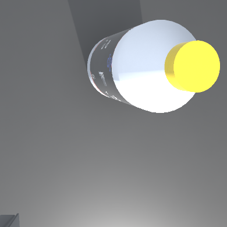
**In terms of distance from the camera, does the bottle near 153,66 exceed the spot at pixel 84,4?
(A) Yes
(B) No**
(B)

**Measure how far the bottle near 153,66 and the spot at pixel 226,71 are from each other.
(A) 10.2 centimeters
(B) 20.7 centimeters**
(B)

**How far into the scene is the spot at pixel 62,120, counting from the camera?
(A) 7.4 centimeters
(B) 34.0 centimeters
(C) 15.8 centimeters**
(B)

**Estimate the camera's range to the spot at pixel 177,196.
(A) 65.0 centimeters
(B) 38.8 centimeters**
(B)

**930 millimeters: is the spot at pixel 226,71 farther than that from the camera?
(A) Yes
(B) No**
(B)

